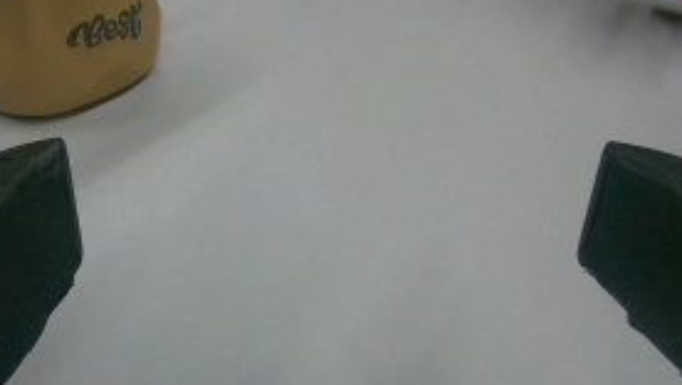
So how far away from us is the spot at (532, 60) in this picture (m)? Format: JSON

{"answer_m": 0.322}

Between the spot at (6, 285) and the spot at (539, 336), which is further from where the shot was taken? Format: JSON

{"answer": "spot at (539, 336)"}

Order the spot at (132, 299) and the spot at (386, 95) by distance to the camera: which is closest? Format: JSON

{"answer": "spot at (132, 299)"}

Say which is more distant from the camera: the spot at (317, 378) or the spot at (132, 35). Format: JSON

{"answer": "spot at (132, 35)"}

Could you tell me how far apart the spot at (317, 378) and the spot at (532, 60) really are (m)? Format: JSON

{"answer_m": 0.251}

I'm wondering how far the spot at (132, 35) is from the spot at (132, 299). Report lengths in m. Format: JSON

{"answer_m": 0.108}

